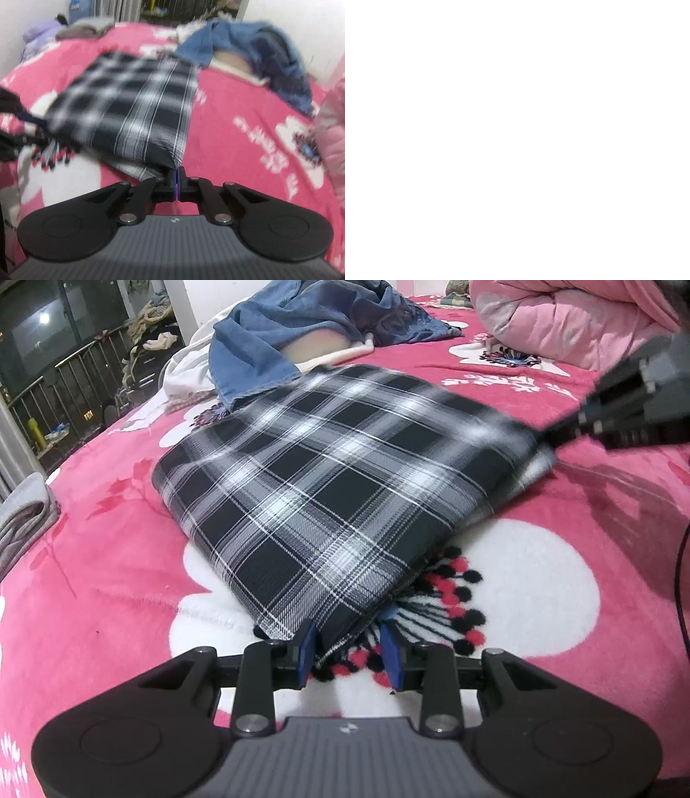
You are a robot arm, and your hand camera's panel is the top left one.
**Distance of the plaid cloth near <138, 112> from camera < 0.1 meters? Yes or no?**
No

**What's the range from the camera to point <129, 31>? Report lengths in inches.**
23.9 inches

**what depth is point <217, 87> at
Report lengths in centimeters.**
35.2 centimeters

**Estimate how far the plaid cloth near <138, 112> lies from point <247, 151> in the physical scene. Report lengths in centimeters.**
16.7 centimeters

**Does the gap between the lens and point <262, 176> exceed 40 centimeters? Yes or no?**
No

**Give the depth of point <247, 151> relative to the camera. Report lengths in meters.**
0.227 meters

